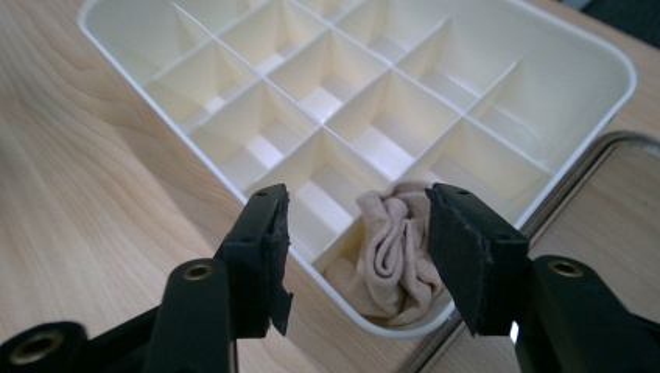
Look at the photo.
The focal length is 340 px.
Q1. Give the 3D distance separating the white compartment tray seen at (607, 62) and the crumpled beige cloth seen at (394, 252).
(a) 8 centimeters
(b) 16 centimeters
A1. b

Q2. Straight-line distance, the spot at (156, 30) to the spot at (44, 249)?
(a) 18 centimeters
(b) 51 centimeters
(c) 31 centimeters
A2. a

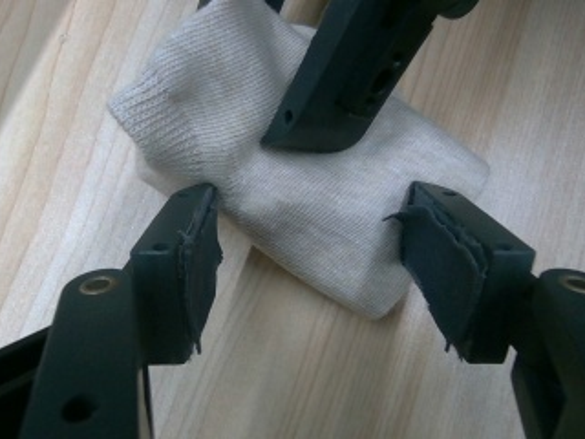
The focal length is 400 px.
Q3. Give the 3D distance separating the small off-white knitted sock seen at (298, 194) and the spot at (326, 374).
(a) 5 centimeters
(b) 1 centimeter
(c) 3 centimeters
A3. a

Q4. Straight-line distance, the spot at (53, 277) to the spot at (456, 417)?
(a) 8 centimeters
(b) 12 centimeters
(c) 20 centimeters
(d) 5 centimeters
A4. b

